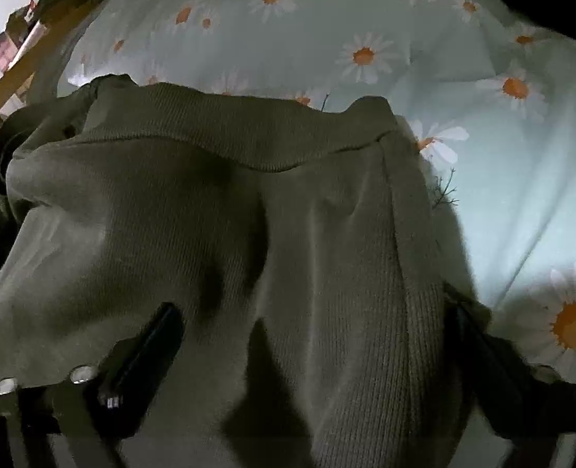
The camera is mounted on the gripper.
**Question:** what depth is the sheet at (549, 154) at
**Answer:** About 0.151m.

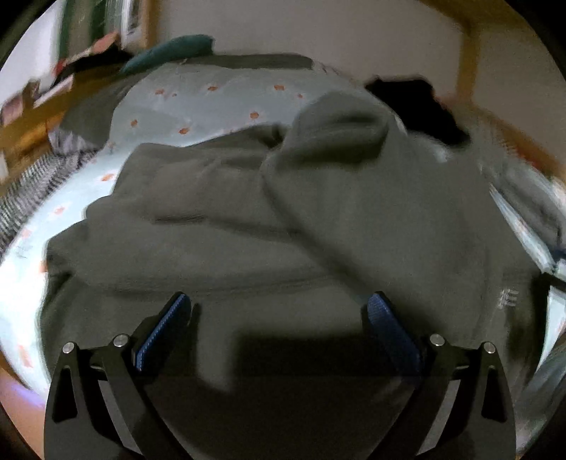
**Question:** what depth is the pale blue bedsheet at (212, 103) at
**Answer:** About 0.379m.

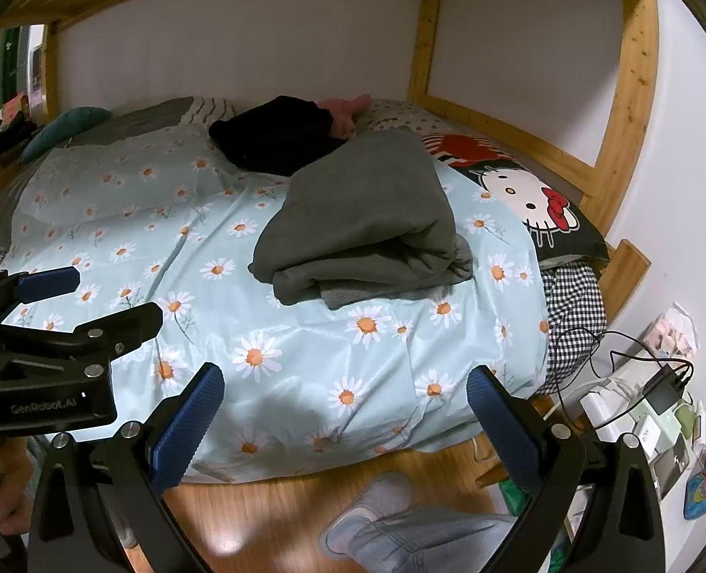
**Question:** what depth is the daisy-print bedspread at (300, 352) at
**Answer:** About 0.372m.

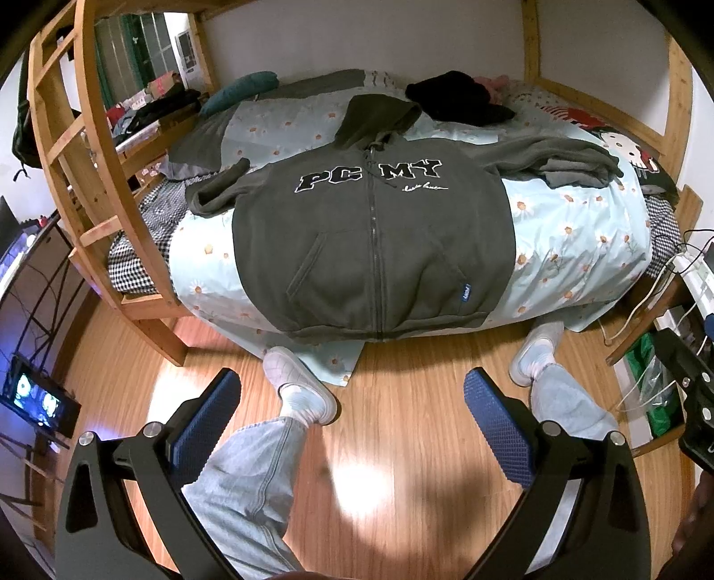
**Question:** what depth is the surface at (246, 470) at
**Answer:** About 0.423m.

